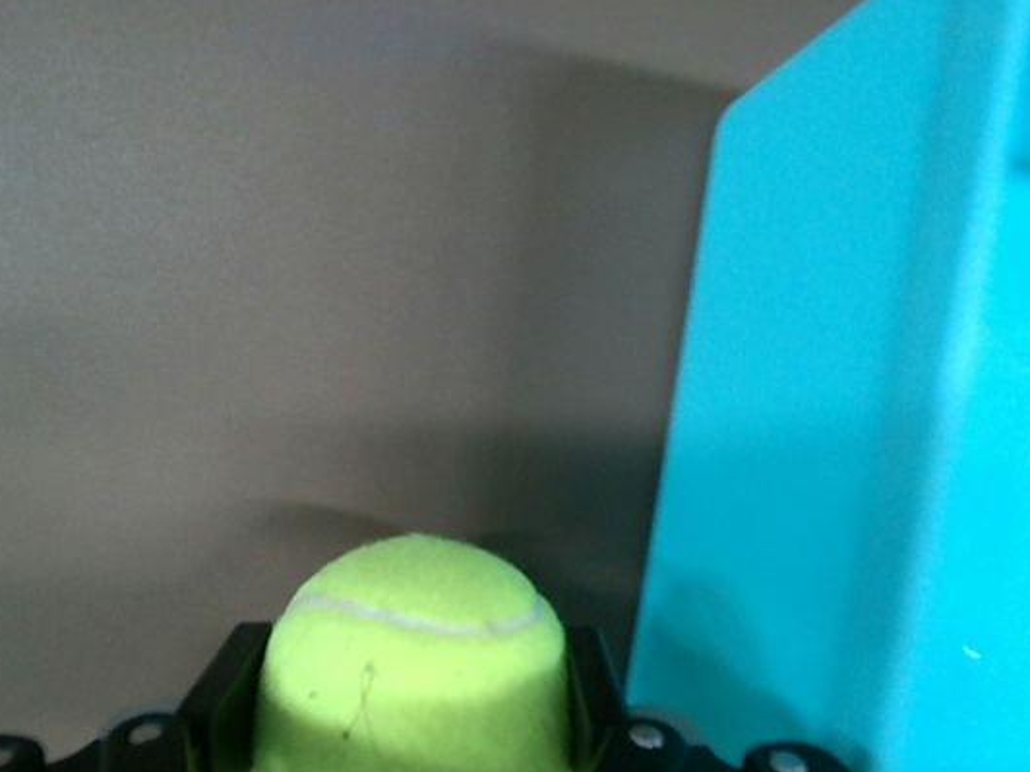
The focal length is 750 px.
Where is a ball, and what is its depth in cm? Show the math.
Position in the image: (413, 693)
Edge pixels: (258, 692), (568, 692)
Size in the image = 568 - 258 = 310 px
Real size ≈ 5.5 cm
Depth = focal length * real size / size in the image = 750 * 5.5 / 310 = 13.3 cm
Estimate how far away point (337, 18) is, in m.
0.171
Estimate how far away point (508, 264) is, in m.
0.183
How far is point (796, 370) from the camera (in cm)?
14.1
